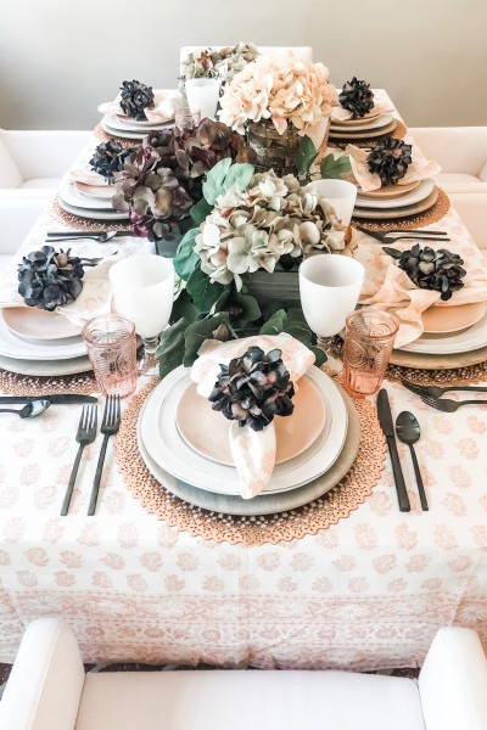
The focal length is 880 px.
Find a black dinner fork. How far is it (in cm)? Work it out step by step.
Position in the image: (107, 432)
Edge pixels: (89, 516), (116, 396)
Size in pixels = √((116 − 89)² + (516 − 396)²) = 123 px
Real size ≈ 16.8 cm
Depth = focal length × real size ÷ size in pixels = 880 × 16.8 ÷ 123 = 120.2 cm
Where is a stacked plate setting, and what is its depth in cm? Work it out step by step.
Position in the image: (208, 454)
Edge pixels: (140, 444), (357, 447)
Size in pixels = √((357 − 140)² + (447 − 444)²) = 217 px
Real size ≈ 27.5 cm
Depth = focal length × real size ÷ size in pixels = 880 × 27.5 ÷ 217 = 111.5 cm
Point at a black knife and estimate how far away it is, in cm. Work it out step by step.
Position in the image: (392, 449)
Edge pixels: (380, 391), (406, 511)
Size in pixels = √((406 − 380)² + (511 − 391)²) = 123 px
Real size ≈ 16.7 cm
Depth = focal length × real size ÷ size in pixels = 880 × 16.7 ÷ 123 = 119.5 cm
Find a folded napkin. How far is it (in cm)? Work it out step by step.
Position in the image: (244, 436)
Edge pixels: (248, 337), (251, 497)
Size in pixels = √((251 − 248)² + (497 − 337)²) = 160 px
Real size ≈ 19.5 cm
Depth = focal length × real size ÷ size in pixels = 880 × 19.5 ÷ 160 = 107.2 cm
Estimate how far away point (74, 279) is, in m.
1.384
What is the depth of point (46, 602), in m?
1.133
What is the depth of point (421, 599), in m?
1.111
